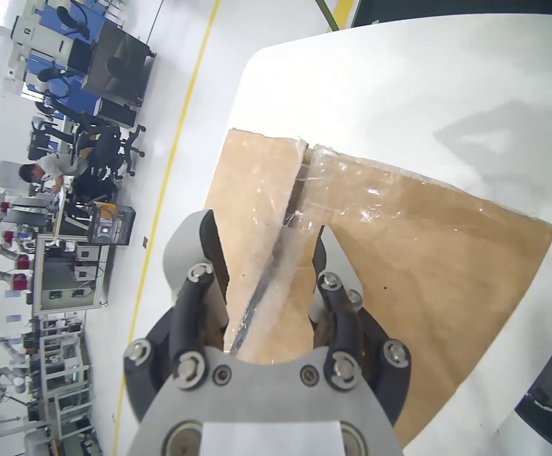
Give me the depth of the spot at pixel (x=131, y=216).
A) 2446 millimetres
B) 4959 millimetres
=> A)
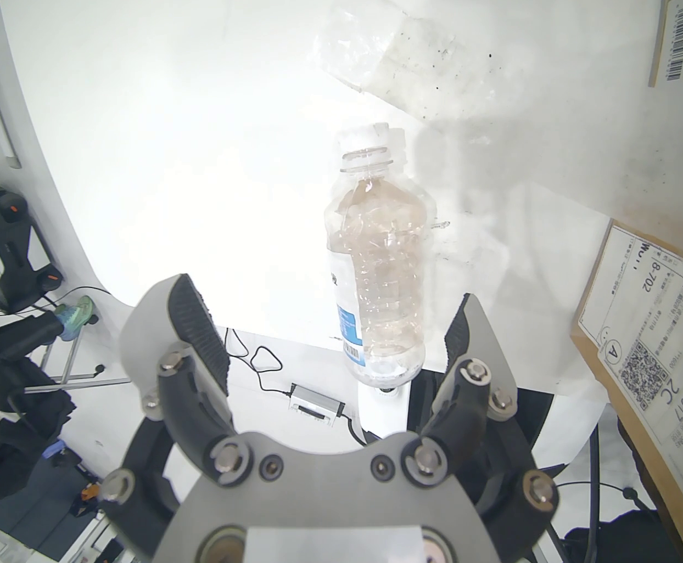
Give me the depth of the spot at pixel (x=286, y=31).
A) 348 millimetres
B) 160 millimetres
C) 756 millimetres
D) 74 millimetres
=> B)
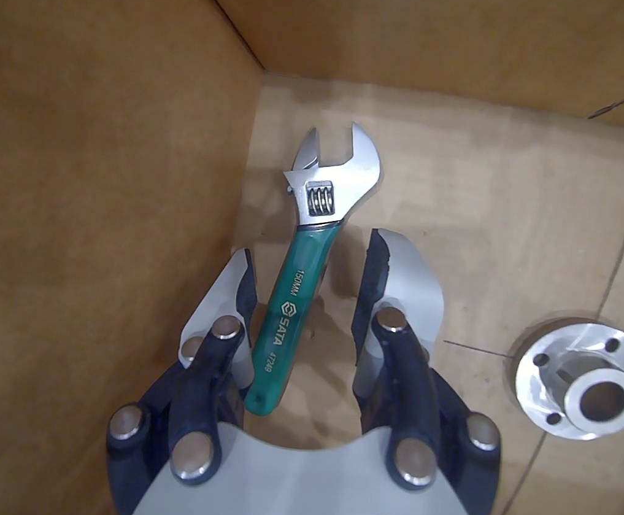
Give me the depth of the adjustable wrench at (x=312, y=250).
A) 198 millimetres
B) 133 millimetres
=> B)
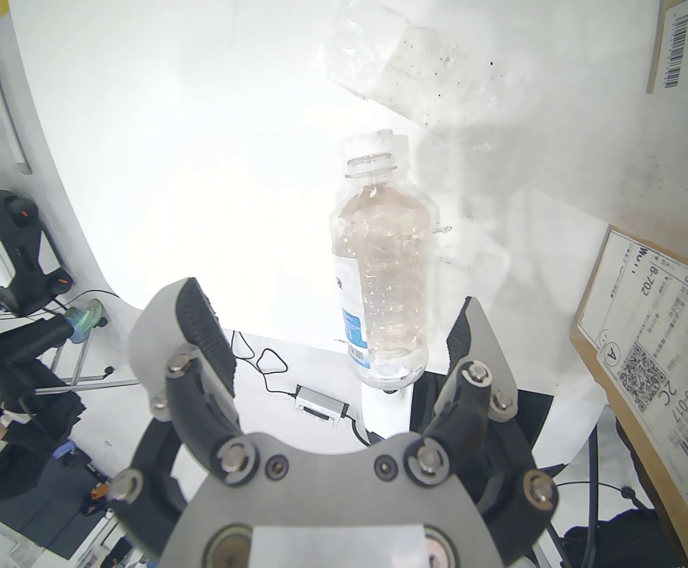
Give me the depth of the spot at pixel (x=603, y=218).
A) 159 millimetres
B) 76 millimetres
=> A)
